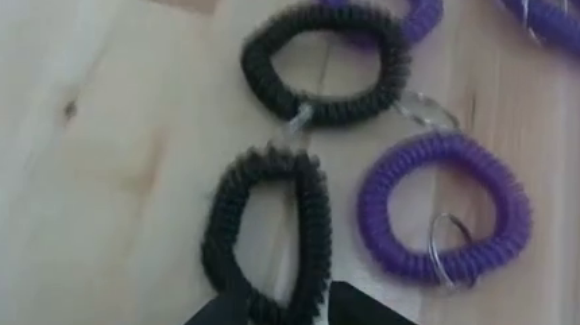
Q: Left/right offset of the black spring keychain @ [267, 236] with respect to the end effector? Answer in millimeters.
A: Left by 4 mm.
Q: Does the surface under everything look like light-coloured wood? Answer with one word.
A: Yes
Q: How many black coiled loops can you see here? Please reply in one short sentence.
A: There are two black coiled loops.
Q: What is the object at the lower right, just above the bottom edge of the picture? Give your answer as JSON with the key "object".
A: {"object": "purple coiled wristband keychain with a metal ring"}
